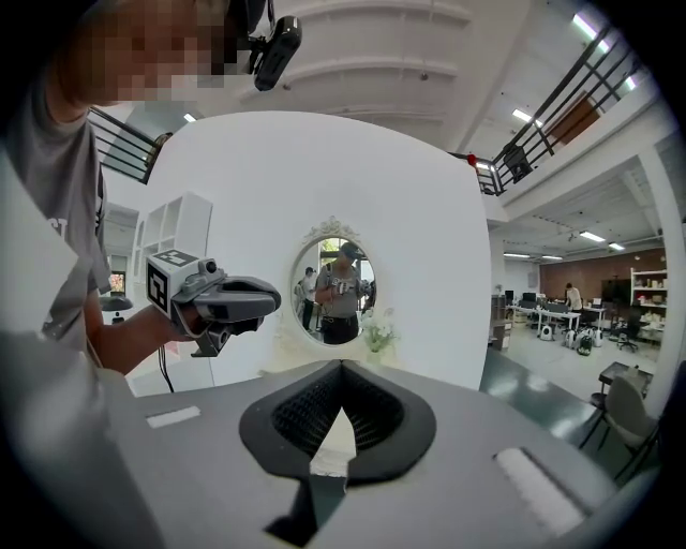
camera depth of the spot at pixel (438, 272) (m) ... 0.77
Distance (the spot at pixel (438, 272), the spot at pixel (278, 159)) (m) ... 1.22
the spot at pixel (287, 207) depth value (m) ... 0.87
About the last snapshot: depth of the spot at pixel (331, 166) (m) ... 0.86
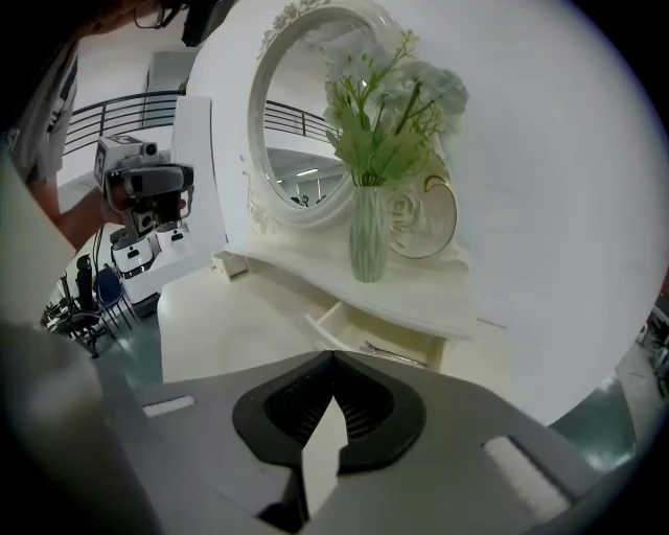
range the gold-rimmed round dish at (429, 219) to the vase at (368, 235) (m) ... 0.11
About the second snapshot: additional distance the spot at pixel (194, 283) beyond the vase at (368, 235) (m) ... 0.28
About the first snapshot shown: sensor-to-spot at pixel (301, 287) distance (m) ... 0.84
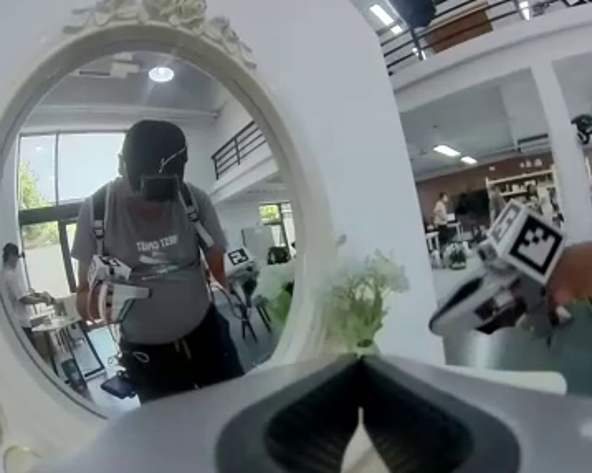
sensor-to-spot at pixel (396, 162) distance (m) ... 0.86
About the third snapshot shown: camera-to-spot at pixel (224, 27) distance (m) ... 0.37
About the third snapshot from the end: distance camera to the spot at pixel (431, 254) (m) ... 0.78
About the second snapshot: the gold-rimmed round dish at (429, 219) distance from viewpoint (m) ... 0.21
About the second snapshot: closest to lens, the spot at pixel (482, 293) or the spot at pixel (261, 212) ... spot at pixel (482, 293)
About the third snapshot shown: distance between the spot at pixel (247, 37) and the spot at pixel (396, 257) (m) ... 0.71
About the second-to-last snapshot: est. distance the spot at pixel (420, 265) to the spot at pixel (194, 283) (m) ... 0.69
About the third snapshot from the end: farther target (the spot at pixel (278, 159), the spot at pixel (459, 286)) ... spot at pixel (278, 159)
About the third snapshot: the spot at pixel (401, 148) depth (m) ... 0.92
